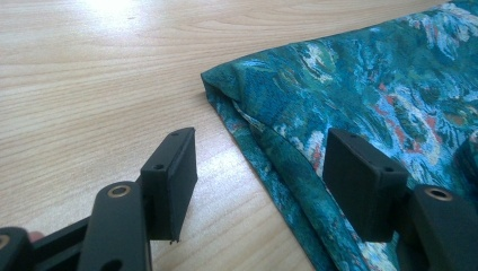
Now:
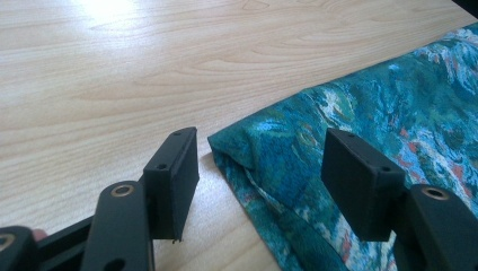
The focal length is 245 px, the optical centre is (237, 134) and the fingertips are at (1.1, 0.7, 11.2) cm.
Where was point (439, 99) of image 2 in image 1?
[417, 61]
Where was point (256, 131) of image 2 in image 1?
[242, 66]
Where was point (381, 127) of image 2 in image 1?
[360, 79]
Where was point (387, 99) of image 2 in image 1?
[367, 57]
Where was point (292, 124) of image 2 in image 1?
[275, 65]
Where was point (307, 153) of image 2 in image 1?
[286, 85]
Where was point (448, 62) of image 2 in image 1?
[428, 29]
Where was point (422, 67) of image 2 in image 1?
[402, 31]
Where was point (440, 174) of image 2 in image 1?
[414, 123]
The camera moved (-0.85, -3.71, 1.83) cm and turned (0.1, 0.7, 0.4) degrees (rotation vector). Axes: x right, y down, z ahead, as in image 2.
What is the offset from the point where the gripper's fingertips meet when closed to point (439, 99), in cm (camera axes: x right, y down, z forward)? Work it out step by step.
Match in image 1: (417, 61)
Lens distortion: small
With the camera's turn undone = (417, 61) rotated by (-0.1, -0.7, -0.4) degrees = (412, 61)
Shift in y = 61 - 99 = -38 px
Pixels from centre = 61 - 134 = -73 px
Depth = (focal length * move down - pixels from centre * move ahead) / shift = (245 * (-3.71) - (-73) * 1.83) / (-38) = (-908.95 - (-133.59)) / (-38) = -775.36 / (-38) = 20.4 cm
Right of the camera ≈ 17.0 cm
Down from the camera ≈ -2.9 cm
Offset = (right, down, depth) - fingertips = (17.0, -2.9, 20.4) - (1.1, 0.7, 11.2) = (15.9, -3.6, 9.2) cm
Between the fingers? no
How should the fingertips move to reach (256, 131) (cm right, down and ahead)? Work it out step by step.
Match in image 1: (242, 66)
Lens distortion: small
With the camera's turn undone = (242, 66) rotated by (-0.1, -0.7, -0.4) degrees = (239, 66)
Shift in y = 66 - 131 = -65 px
Pixels from centre = 66 - 134 = -68 px
Depth = (focal length * move down - pixels from centre * move ahead) / shift = (245 * (-3.71) - (-68) * 1.83) / (-65) = (-908.95 - (-124.44)) / (-65) = -784.51 / (-65) = 12.1 cm
Right of the camera = (x - centre x) * depth / focal length = (256 - 237) * 12.1 / 245 = 0.9 cm
Down from the camera = (y - centre y) * depth / focal length = (131 - 134) * 12.1 / 245 = -0.1 cm
Offset = (right, down, depth) - fingertips = (0.9, -0.1, 12.1) - (1.1, 0.7, 11.2) = (-0.2, -0.8, 0.9) cm
Between the fingers? maybe
